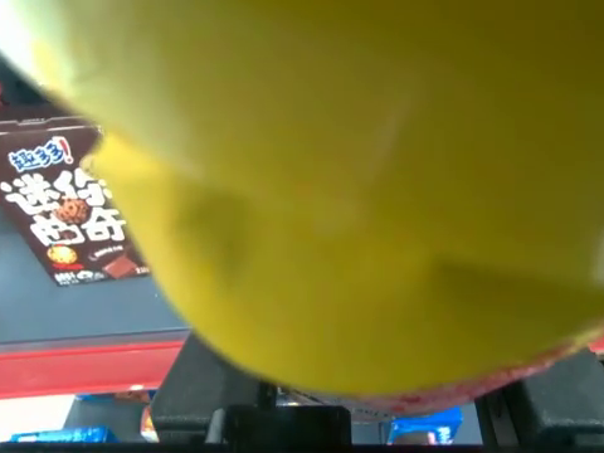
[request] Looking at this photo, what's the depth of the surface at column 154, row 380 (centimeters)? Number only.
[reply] 32.9
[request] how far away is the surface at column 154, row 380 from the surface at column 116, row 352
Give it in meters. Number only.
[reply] 0.036
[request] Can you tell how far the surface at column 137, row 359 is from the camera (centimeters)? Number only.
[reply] 32.8
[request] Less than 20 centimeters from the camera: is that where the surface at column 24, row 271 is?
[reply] No.
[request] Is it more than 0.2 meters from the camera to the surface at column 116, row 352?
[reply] Yes.
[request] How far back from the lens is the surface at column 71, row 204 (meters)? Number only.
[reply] 0.317
